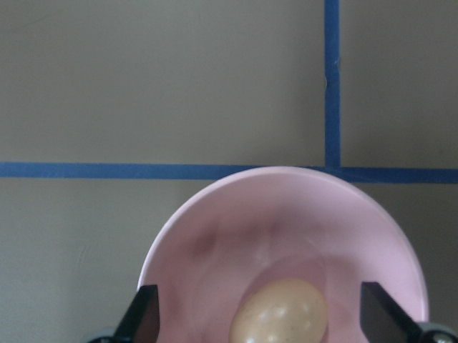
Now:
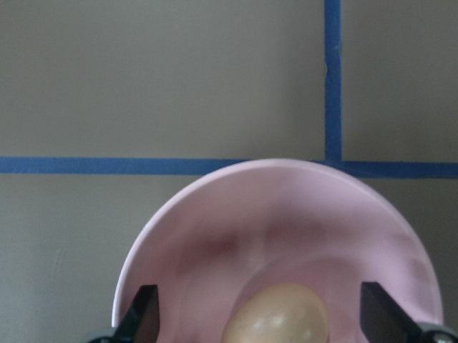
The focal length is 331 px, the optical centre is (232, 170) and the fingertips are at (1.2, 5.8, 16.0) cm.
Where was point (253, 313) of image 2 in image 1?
[258, 305]
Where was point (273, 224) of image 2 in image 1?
[277, 224]
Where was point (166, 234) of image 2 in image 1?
[181, 233]
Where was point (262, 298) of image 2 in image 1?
[267, 291]
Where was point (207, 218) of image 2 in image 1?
[218, 218]
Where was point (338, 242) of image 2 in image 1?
[337, 242]
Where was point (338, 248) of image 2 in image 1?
[337, 247]
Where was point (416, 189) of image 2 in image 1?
[409, 193]
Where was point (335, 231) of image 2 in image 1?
[334, 232]
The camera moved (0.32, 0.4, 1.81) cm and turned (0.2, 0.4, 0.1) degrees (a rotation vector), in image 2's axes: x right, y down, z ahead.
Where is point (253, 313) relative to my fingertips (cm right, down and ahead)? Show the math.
Match in image 1: (258, 305)
Lens distortion: small
With the camera's turn undone = (258, 305) rotated by (-0.2, -0.4, -0.1) degrees = (256, 306)
Shift in y = 306 - 313 = -7 px, too small to triangulate
Estimated depth ~ 17.4 cm
Right of the camera = (x - centre x) * depth / focal length = (253 - 232) * 17.4 / 331 = 1.1 cm
Down from the camera = (y - centre y) * depth / focal length = (313 - 170) * 17.4 / 331 = 7.5 cm
Offset = (right, down, depth) - fingertips = (1.1, 7.5, 17.4) - (1.2, 5.8, 16.0) = (-0.1, 1.7, 1.4) cm
Between the fingers? maybe
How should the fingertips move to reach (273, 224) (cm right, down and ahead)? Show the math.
Match in image 1: (277, 224)
Lens distortion: small
With the camera's turn undone = (277, 224) rotated by (-0.2, -0.4, -0.1) degrees = (275, 225)
Shift in x = 275 - 273 = 2 px, too small to triangulate
Estimated depth ~ 17.6 cm
Right of the camera = (x - centre x) * depth / focal length = (273 - 232) * 17.6 / 331 = 2.2 cm
Down from the camera = (y - centre y) * depth / focal length = (224 - 170) * 17.6 / 331 = 2.9 cm
Offset = (right, down, depth) - fingertips = (2.2, 2.9, 17.6) - (1.2, 5.8, 16.0) = (1.0, -2.9, 1.6) cm
Between the fingers? no
